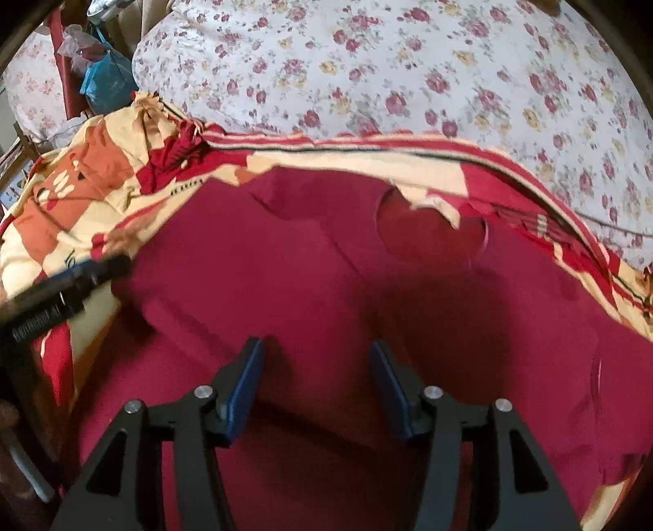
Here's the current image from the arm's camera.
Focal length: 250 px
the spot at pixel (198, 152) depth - 325 mm.
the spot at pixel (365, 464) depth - 91 mm.
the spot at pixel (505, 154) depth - 185 mm.
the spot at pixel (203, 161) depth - 331 mm.
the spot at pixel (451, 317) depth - 129 mm.
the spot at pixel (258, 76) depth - 277 mm.
